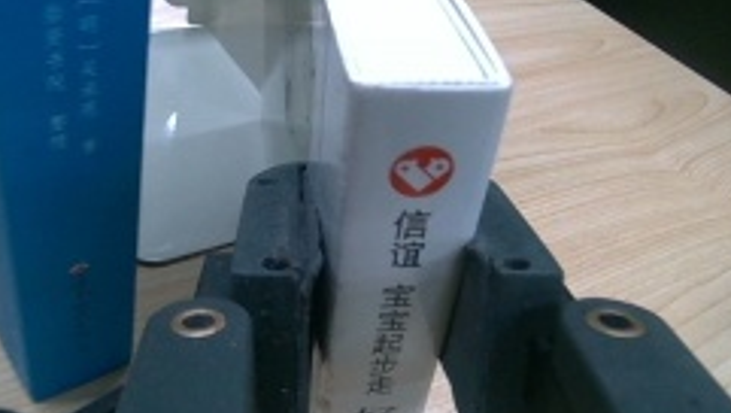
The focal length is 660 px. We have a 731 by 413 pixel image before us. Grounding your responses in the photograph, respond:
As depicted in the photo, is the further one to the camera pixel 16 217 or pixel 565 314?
pixel 16 217

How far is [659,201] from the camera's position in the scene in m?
0.309

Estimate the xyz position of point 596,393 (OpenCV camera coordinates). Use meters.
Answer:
(0.021, 0.017, 0.064)

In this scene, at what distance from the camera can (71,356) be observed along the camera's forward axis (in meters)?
0.158

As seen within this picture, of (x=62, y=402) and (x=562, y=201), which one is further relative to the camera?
(x=562, y=201)

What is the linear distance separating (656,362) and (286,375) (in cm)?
3.9

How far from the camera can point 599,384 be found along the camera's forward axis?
0.064 meters

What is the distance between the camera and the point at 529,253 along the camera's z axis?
79 mm

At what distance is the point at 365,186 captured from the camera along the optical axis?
0.073m

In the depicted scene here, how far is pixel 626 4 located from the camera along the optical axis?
1196 millimetres

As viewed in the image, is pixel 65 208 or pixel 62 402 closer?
pixel 65 208

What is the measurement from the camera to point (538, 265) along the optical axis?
0.077 metres

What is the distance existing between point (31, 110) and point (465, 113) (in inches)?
3.01

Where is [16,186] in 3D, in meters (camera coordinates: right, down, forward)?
(-0.064, -0.004, 0.115)

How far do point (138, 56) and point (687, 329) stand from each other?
22.1 centimetres

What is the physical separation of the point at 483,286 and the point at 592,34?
0.398 metres

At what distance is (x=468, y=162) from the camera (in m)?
0.074

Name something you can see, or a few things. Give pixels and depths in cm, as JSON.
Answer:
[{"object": "white book", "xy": [414, 274], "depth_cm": 8.2}]
